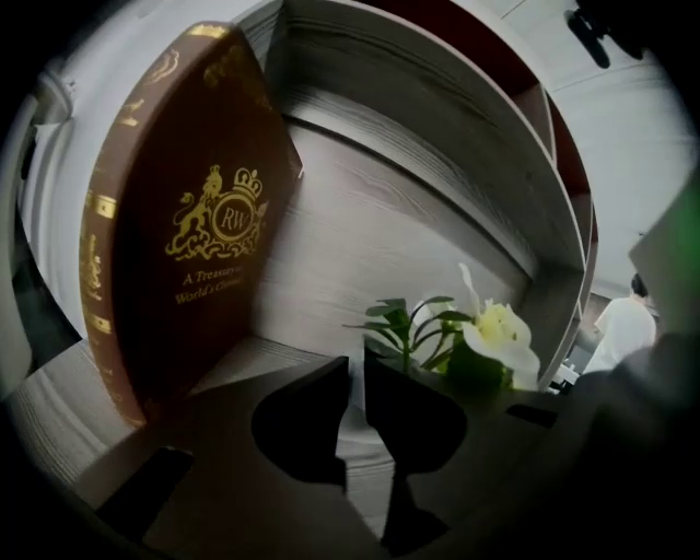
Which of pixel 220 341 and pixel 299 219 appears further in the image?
pixel 299 219

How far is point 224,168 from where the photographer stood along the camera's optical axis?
66 millimetres

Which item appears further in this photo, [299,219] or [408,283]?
[408,283]

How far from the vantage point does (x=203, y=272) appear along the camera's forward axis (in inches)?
3.38

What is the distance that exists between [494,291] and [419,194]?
24.9cm

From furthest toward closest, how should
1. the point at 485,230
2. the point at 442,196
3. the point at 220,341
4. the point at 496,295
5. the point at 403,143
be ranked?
the point at 496,295 → the point at 485,230 → the point at 442,196 → the point at 403,143 → the point at 220,341

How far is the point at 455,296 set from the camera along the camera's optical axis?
0.813 ft

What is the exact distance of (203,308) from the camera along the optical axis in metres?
0.097

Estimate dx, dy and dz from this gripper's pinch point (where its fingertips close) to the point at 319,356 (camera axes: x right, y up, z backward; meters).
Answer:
(-0.055, -0.057, -0.112)

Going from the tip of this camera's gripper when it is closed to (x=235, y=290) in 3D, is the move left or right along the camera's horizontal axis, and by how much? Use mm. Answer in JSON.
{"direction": "left", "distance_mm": 118}

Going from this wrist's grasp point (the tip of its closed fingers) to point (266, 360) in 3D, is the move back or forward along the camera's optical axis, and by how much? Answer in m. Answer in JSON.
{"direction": "forward", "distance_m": 0.061}

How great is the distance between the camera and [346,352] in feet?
0.755

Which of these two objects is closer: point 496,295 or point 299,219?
point 299,219

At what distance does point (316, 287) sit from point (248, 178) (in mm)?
137

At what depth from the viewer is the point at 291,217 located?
0.175m

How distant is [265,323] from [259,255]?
0.092 meters

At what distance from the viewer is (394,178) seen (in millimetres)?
185

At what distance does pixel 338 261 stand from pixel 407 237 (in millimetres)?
96

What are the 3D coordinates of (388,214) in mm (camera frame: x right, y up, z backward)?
(45, 80, -196)

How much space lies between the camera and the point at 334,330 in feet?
0.715

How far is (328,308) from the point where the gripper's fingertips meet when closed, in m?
0.108

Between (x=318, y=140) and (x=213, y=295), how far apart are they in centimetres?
19.5

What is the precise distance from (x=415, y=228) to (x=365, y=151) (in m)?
0.115

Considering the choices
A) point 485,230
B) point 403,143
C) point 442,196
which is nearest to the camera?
point 403,143

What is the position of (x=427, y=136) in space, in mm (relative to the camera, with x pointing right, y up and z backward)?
(93, 179, -157)

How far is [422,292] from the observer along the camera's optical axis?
233 millimetres

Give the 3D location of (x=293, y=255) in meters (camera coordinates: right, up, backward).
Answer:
(-0.069, 0.028, -0.185)
